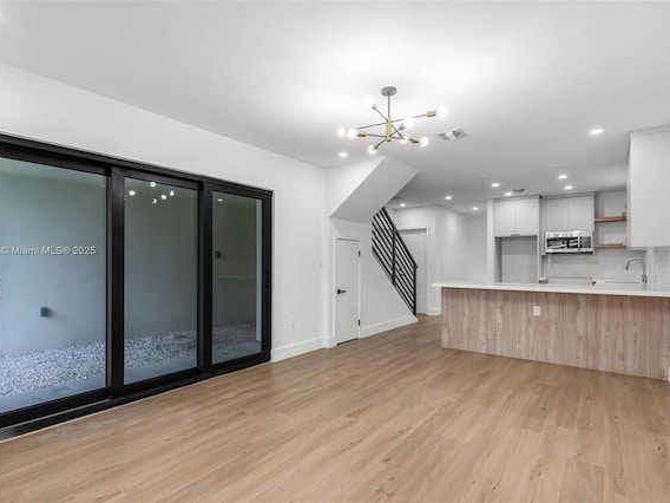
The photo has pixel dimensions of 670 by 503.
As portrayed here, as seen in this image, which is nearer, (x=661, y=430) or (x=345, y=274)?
(x=661, y=430)

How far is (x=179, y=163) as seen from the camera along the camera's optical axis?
12.7 ft

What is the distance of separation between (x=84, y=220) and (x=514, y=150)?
5024mm

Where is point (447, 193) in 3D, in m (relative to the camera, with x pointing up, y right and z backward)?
(1.21, 2.33, -7.75)

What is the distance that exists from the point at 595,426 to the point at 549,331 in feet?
7.21

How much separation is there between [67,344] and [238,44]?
9.52 feet

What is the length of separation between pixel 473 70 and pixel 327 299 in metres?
3.80

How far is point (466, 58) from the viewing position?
2688 millimetres

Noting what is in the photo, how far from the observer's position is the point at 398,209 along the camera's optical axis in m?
9.71

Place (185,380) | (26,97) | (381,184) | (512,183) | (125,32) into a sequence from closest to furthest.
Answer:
1. (125,32)
2. (26,97)
3. (185,380)
4. (381,184)
5. (512,183)

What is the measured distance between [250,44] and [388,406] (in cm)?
312

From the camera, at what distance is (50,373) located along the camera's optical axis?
10.2 feet

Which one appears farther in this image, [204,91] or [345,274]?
[345,274]

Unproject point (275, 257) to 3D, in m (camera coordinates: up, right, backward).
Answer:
(-0.09, -0.81, -4.97)

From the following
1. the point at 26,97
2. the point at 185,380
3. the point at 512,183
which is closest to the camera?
the point at 26,97

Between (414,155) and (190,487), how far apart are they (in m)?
4.44

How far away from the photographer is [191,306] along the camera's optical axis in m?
4.12

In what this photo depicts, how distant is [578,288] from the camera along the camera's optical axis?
4830 millimetres

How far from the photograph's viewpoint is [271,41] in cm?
246

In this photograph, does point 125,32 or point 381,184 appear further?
point 381,184

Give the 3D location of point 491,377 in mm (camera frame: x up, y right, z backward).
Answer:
(-1439, 1784, -4289)

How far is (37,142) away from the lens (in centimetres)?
289

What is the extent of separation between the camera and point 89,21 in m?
2.24
